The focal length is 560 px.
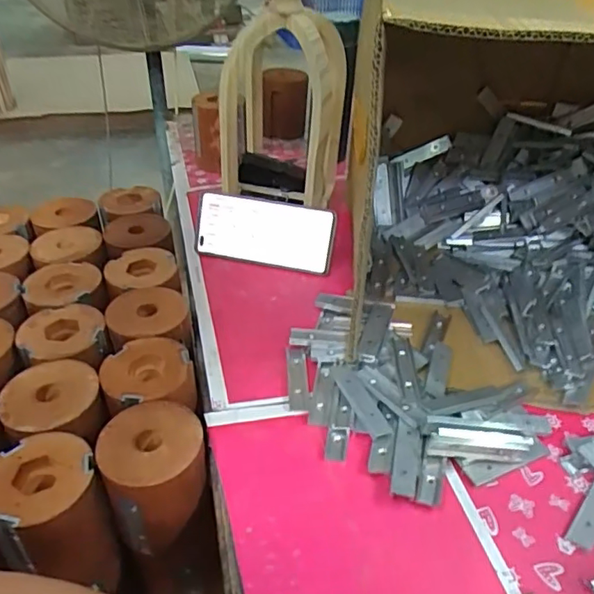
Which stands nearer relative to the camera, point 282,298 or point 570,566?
point 570,566

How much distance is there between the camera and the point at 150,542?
0.45m

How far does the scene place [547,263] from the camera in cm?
63.3

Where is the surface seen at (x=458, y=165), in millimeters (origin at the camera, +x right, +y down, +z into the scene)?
(213, -173, 735)

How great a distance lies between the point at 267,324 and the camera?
0.59 metres

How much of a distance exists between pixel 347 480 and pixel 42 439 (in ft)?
0.78

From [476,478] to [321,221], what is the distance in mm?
327

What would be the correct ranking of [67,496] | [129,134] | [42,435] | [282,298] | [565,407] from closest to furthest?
[67,496] → [42,435] → [565,407] → [282,298] → [129,134]

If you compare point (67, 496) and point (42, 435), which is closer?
point (67, 496)

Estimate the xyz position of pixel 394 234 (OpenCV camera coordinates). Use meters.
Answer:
(0.124, -0.080, 0.707)

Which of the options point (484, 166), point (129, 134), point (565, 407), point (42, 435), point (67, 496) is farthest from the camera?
point (129, 134)

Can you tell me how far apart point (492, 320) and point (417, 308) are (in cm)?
7.8

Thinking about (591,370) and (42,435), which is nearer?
(42,435)

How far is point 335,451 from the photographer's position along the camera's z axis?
1.493 feet

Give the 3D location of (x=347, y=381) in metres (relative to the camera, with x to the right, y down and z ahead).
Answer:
(0.046, 0.077, 0.507)

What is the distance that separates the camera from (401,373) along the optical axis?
51.1cm

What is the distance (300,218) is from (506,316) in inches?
9.92

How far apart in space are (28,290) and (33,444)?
0.21 m

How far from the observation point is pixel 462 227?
27.04 inches

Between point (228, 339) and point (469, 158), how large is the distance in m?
0.41

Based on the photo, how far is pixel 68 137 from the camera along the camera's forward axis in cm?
258.4

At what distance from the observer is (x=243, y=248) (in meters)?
0.67

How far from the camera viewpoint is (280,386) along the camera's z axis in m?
0.52
